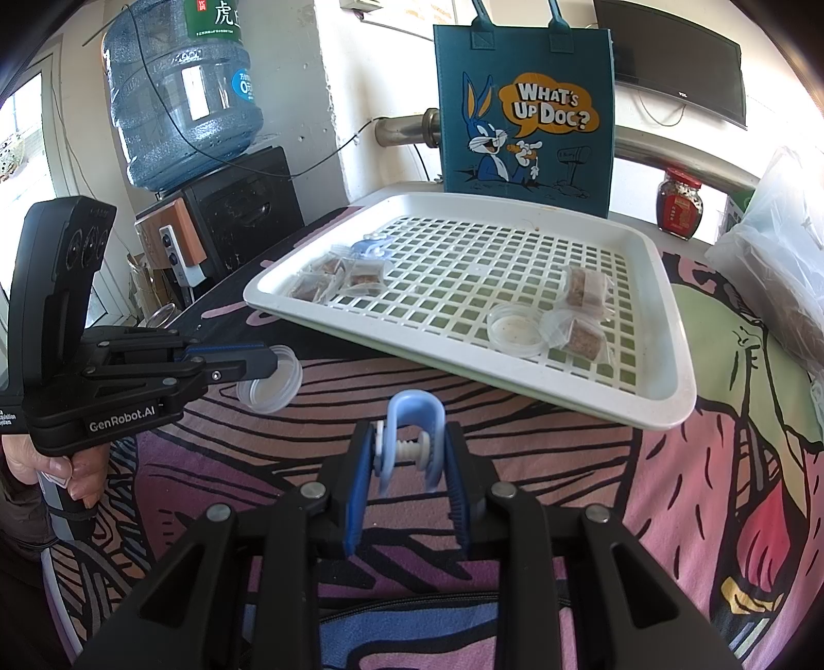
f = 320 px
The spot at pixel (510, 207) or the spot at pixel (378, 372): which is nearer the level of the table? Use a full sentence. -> Of the spot at pixel (510, 207) and the spot at pixel (378, 372), the spot at pixel (378, 372) is lower.
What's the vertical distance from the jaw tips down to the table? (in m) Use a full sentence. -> To bring its tips level with the table, the hand must descend 0.028 m.
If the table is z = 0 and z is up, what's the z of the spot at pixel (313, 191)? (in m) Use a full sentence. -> The spot at pixel (313, 191) is 0.022 m above the table.
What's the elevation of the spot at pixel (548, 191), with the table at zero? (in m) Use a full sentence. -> The spot at pixel (548, 191) is 0.027 m above the table.
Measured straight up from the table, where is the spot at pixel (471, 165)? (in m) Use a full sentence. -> The spot at pixel (471, 165) is 0.053 m above the table.
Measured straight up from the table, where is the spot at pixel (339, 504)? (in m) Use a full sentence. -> The spot at pixel (339, 504) is 0.066 m above the table.
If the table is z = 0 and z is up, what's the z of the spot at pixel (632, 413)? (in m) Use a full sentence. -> Measured up from the table, the spot at pixel (632, 413) is at 0.036 m.
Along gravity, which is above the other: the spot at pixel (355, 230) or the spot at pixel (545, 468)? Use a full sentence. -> The one that's higher is the spot at pixel (355, 230).
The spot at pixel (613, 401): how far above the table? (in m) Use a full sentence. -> Relative to the table, the height of the spot at pixel (613, 401) is 0.036 m.
